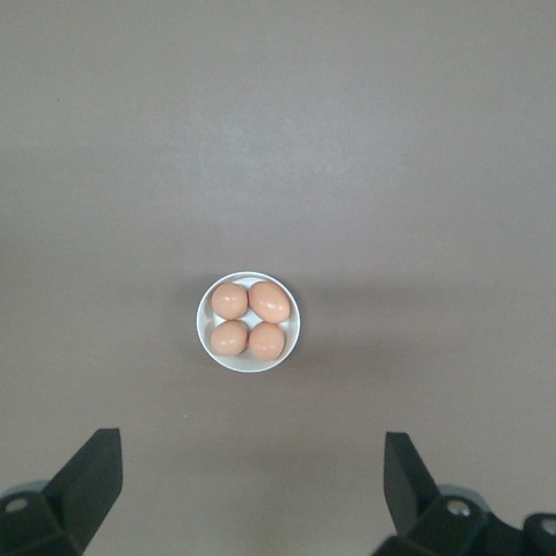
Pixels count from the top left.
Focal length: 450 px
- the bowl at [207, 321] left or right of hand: left
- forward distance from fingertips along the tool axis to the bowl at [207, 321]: 15 in
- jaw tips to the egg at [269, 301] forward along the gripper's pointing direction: 14 in
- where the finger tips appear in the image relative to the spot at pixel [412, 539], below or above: above
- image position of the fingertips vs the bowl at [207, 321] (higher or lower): lower
